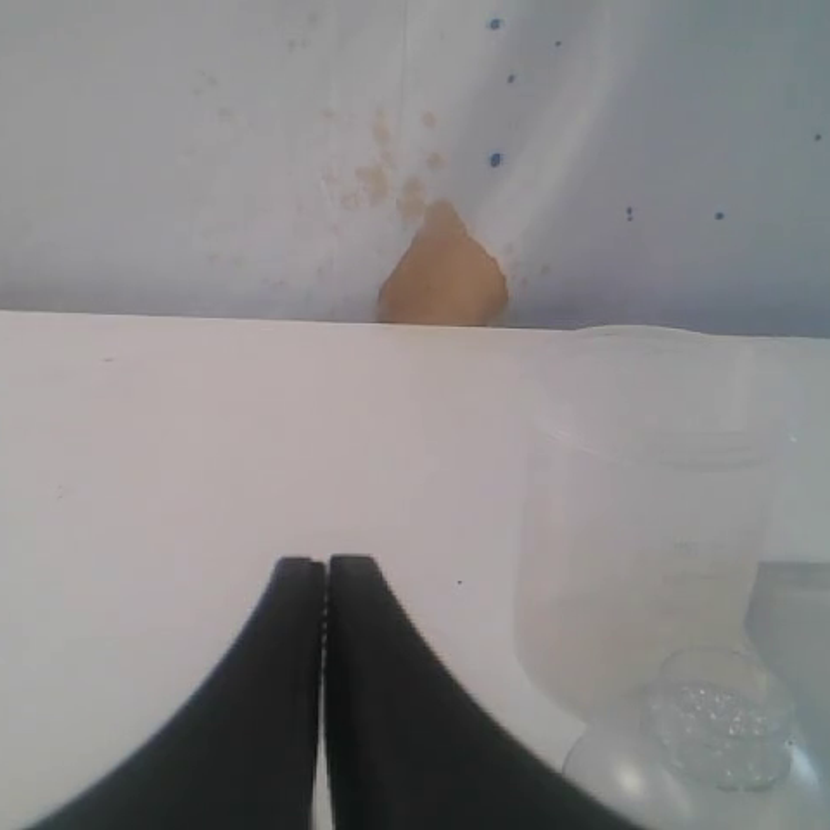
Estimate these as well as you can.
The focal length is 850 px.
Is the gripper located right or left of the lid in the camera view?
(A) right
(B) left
B

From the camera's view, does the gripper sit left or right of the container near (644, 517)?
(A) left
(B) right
A

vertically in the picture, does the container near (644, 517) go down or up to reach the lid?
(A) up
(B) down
B

